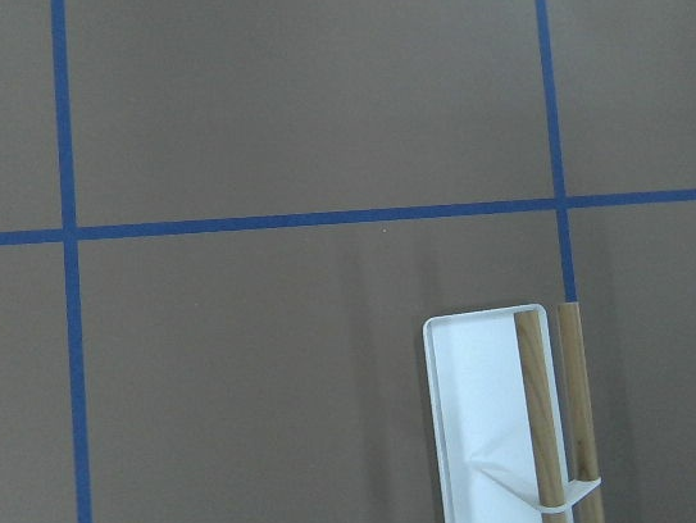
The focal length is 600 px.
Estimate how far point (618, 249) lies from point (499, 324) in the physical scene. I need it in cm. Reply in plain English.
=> Estimated: 13.5 cm.
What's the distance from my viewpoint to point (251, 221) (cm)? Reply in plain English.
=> 48.6 cm.
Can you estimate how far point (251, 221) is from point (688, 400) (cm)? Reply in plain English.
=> ~42.2 cm
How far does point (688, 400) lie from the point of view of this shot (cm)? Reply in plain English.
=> About 52.9 cm from the camera.
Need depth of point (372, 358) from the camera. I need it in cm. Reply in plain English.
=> I'd estimate 48.9 cm.
